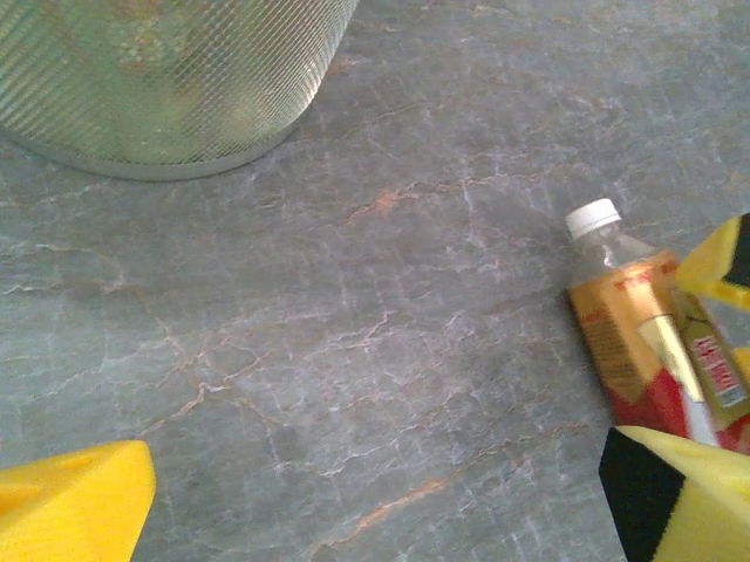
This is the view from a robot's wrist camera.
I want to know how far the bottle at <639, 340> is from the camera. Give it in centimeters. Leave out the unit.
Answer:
26.6
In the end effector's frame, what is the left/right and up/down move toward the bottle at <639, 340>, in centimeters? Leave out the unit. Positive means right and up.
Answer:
15.3, -7.4
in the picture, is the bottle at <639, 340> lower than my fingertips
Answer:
no
